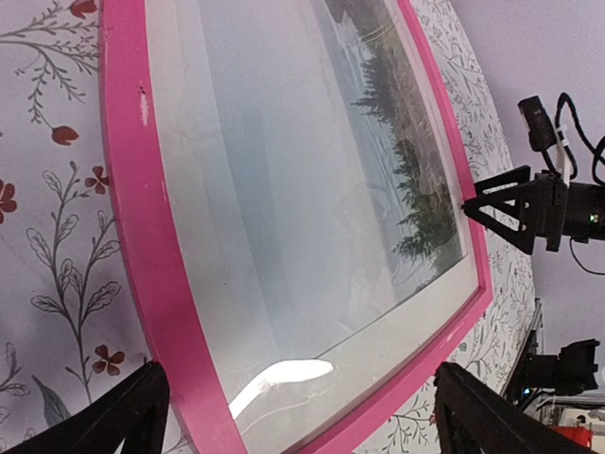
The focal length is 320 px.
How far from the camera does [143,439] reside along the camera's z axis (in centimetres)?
7.5

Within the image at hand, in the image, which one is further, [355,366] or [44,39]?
[355,366]

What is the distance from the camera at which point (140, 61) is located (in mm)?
126

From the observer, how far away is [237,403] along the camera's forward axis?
139mm

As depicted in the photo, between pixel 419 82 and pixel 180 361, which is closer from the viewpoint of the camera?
pixel 180 361

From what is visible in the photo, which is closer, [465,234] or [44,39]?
[44,39]

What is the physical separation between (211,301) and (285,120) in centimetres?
11.3

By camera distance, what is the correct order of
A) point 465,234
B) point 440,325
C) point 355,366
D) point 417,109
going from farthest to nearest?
point 465,234 > point 417,109 > point 440,325 > point 355,366

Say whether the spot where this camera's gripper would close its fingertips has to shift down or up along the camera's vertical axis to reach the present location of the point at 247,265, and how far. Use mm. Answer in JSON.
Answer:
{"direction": "up", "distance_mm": 31}

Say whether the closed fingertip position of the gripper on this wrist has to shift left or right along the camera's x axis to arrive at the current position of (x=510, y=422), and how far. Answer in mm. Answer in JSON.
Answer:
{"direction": "right", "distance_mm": 49}

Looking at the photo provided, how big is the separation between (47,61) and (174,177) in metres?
0.087

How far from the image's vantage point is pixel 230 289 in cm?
14.9

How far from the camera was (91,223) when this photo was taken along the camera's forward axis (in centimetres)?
11.3

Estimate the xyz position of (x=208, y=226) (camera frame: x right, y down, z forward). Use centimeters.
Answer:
(-4.3, 0.2, 14.7)

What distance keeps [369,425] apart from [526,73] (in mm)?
680

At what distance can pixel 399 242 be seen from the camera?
0.783 feet

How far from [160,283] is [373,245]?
0.148m

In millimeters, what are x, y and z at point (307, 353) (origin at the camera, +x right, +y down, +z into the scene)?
(4, 73, 171)

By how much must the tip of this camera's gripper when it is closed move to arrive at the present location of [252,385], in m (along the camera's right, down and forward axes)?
(-0.024, 0.030, 0.053)

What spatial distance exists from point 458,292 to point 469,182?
12.3 centimetres

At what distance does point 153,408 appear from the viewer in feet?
0.269

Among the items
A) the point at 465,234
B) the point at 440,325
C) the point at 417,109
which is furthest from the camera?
the point at 465,234

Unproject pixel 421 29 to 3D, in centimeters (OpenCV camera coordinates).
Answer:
(14.7, -23.3, 32.4)

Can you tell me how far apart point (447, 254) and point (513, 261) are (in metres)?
0.270

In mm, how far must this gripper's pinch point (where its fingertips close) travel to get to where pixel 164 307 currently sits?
62

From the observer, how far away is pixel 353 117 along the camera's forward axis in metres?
0.228

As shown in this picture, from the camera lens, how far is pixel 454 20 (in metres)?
0.498
